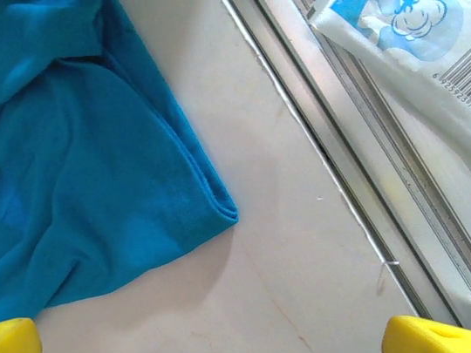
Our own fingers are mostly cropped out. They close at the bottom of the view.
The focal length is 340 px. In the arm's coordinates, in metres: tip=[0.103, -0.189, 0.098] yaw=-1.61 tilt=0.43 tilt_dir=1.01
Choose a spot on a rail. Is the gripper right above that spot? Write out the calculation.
Rail: pixel (335, 148)
Going straight down, the gripper lands at: (271, 241)
Gap right in the picture ≈ 0.026 m
Gap up in the picture ≈ 0.045 m
Picture right, in the arm's axes = (cos(yaw), sin(yaw)) = (cos(-1.61), sin(-1.61)) = (-0.039, -0.999)
Picture up, in the arm's axes = (-sin(yaw), cos(yaw)) = (0.999, -0.039)
Move = gap right × picture right + gap up × picture up = 0.026 × (-0.039, -0.999) + 0.045 × (0.999, -0.039) = (0.044, -0.028) m
Goal = tip + move = (0.103, -0.189) + (0.044, -0.028) = (0.147, -0.217) m
Length of the move = √(0.044² + (-0.028)²) = 0.052 m
Lined up (within 0.02 m)? 0.052 ≥ 0.02, so no
